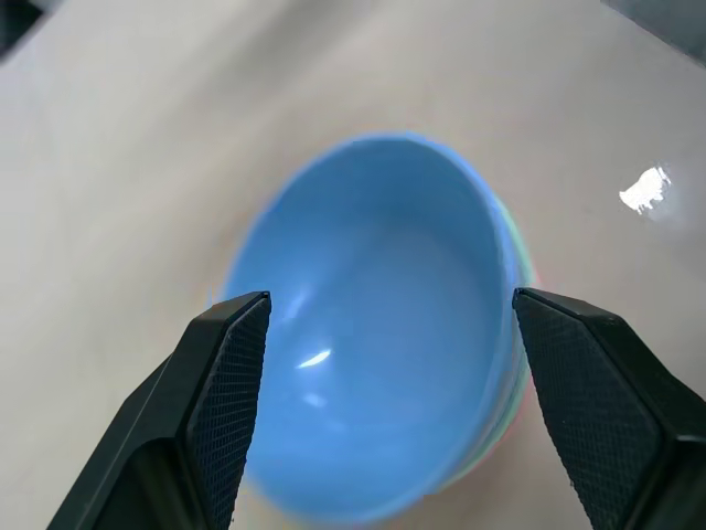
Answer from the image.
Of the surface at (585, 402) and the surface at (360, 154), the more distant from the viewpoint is the surface at (360, 154).
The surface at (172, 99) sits 38.1 cm from the camera.
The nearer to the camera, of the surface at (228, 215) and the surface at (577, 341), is the surface at (577, 341).
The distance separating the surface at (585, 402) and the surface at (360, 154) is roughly 12.9 cm.
